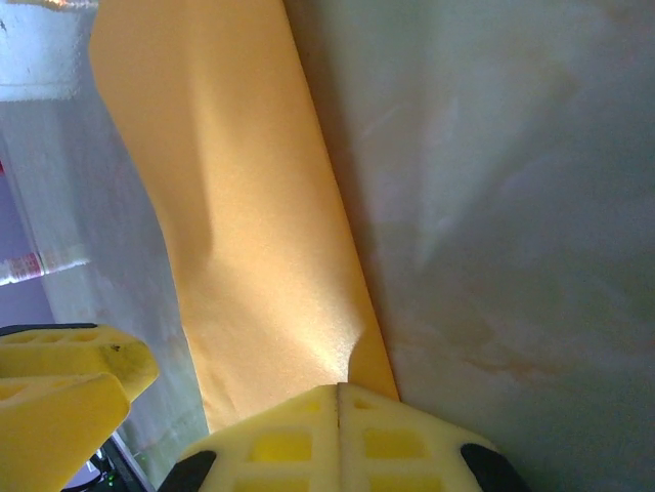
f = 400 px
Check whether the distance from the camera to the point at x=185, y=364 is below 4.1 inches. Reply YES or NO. NO.
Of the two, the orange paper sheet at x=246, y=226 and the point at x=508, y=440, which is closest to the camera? The point at x=508, y=440.
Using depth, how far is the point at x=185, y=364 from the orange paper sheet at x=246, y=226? Approximately 4 inches.
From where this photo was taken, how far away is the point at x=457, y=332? Approximately 3 inches.
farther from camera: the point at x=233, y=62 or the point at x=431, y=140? The point at x=233, y=62.
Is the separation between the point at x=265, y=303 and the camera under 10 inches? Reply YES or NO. YES.
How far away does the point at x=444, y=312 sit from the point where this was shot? Approximately 3 inches.
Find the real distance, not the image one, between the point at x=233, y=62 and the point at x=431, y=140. Approximately 2 inches.
